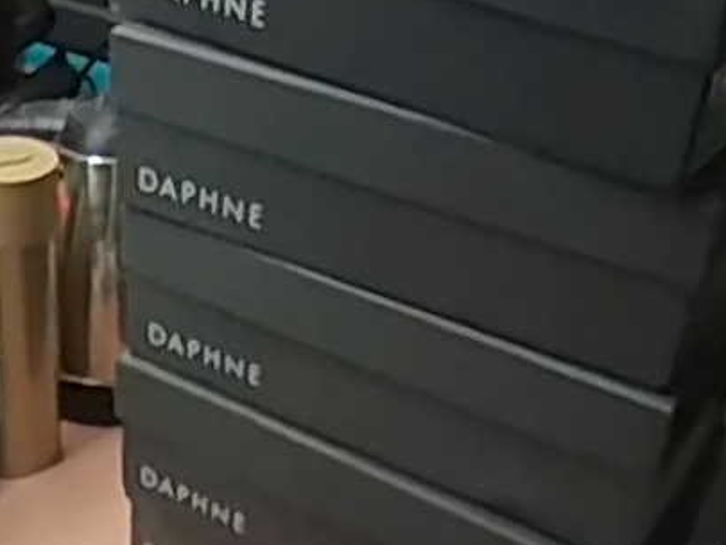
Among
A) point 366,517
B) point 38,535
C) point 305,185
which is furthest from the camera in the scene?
point 38,535

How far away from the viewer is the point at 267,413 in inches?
28.16

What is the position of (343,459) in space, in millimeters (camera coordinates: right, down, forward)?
(-10, 97, 701)

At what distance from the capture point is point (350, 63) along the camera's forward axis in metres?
0.597

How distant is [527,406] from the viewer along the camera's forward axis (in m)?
0.629

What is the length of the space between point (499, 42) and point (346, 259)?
0.460 feet

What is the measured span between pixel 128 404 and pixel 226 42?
23.8 cm

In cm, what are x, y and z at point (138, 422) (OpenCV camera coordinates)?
(-12.7, 8.5, 76.1)

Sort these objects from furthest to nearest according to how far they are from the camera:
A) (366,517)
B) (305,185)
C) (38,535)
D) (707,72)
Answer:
(38,535) → (366,517) → (305,185) → (707,72)

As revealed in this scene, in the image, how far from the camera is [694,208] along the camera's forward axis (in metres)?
0.549

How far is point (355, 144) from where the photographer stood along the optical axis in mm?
608

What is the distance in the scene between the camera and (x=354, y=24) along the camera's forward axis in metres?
0.591

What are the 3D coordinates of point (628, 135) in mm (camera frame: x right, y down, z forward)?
(103, -53, 533)

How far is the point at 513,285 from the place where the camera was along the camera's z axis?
0.605m

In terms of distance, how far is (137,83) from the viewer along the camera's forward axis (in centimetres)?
65.6

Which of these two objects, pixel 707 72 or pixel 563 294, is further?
pixel 563 294

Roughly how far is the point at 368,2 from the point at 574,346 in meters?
0.175

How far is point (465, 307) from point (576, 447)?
0.265 ft

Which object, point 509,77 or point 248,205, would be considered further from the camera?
point 248,205

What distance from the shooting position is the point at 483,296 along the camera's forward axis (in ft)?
2.021

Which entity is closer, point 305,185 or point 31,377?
point 305,185

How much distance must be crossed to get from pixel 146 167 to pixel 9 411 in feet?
1.035

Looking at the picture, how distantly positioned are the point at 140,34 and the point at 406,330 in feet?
0.625
